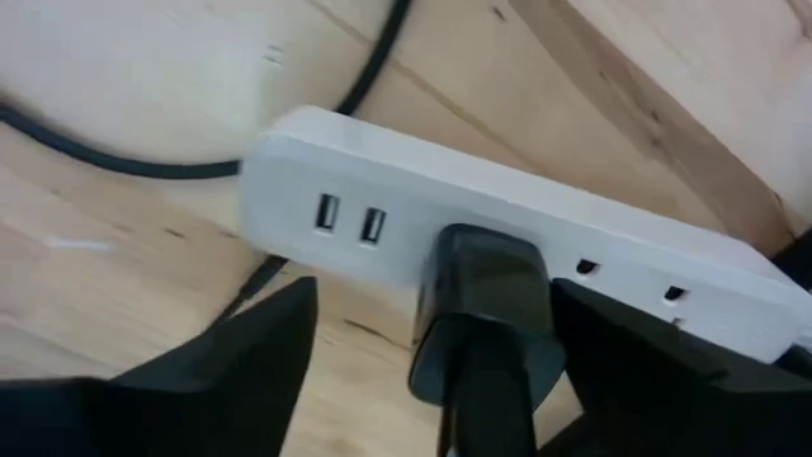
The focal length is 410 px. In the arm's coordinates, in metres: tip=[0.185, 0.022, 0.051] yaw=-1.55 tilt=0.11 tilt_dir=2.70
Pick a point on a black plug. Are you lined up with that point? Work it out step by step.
Black plug: pixel (489, 305)
Where the gripper would land: (444, 295)
Gap right in the picture ≈ 0.007 m
Gap up in the picture ≈ 0.012 m, ignoring height (the point only appears below the landing spot because of the viewpoint)
Picture right, in the arm's axes = (cos(yaw), sin(yaw)) = (cos(-1.55), sin(-1.55)) = (0.021, -1.000)
Picture up, in the arm's axes = (-sin(yaw), cos(yaw)) = (1.000, 0.021)
Move = gap right · picture right + gap up · picture up = 0.007 · (0.021, -1.000) + 0.012 · (1.000, 0.021) = (0.012, -0.007) m
Target = tip + move = (0.185, 0.022) + (0.012, -0.007) = (0.197, 0.015) m
Distance to move = √(0.012² + (-0.007)²) = 0.014 m
Lined up (within 0.02 m)? 0.014 < 0.02, so yes
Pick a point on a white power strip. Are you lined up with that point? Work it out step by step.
White power strip: pixel (509, 217)
Where the gripper would land: (444, 295)
Gap right in the picture ≈ 0.017 m
Gap up in the picture ≈ 0.017 m
Picture right, in the arm's axes = (cos(yaw), sin(yaw)) = (cos(-1.55), sin(-1.55)) = (0.021, -1.000)
Picture up, in the arm's axes = (-sin(yaw), cos(yaw)) = (1.000, 0.021)
Move = gap right · picture right + gap up · picture up = 0.017 · (0.021, -1.000) + 0.017 · (1.000, 0.021) = (0.017, -0.017) m
Target = tip + move = (0.185, 0.022) + (0.017, -0.017) = (0.202, 0.005) m
Distance to move = √(0.017² + (-0.017)²) = 0.024 m
Lined up (within 0.02 m)? 0.024 ≥ 0.02, so no
